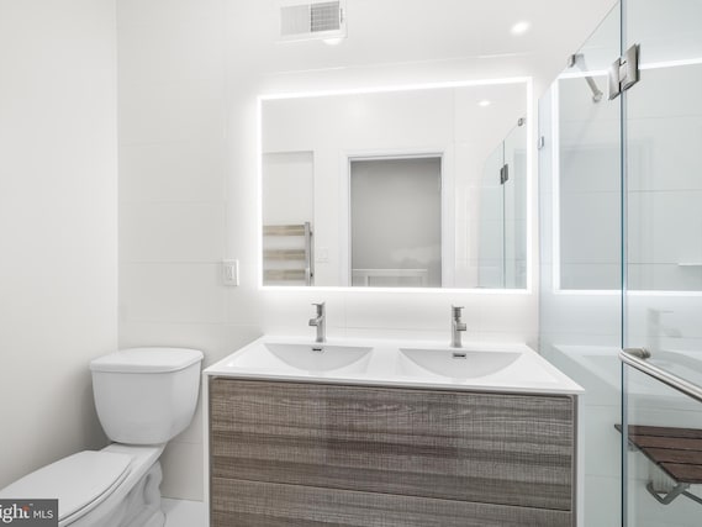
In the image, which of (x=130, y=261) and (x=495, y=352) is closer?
(x=495, y=352)

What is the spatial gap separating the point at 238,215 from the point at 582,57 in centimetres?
144

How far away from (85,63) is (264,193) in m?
0.93

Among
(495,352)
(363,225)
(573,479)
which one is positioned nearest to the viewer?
(573,479)

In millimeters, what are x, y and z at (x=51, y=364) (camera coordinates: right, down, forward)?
(-1168, 396, 1533)

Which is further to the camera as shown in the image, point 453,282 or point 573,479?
point 453,282

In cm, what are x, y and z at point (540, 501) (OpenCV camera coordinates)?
(54, 68, 105)

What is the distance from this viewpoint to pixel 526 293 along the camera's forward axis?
4.95ft

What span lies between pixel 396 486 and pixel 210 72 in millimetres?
1842

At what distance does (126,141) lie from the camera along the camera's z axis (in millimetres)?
1834

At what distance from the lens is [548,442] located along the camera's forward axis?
1.04m

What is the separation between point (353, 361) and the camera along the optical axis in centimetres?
149

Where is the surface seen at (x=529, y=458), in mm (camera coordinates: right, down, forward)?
(511, 554, 1052)

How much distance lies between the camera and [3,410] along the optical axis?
4.46 ft

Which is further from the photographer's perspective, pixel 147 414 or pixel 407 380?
pixel 147 414

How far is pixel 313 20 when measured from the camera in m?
1.61

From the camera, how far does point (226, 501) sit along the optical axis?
1244mm

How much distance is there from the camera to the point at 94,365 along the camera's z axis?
5.18 ft

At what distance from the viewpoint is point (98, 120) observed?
68.4 inches

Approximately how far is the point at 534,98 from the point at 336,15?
89 cm

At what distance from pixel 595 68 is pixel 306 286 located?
129cm

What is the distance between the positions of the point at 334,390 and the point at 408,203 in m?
0.83

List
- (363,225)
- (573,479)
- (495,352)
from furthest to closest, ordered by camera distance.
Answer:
(363,225)
(495,352)
(573,479)
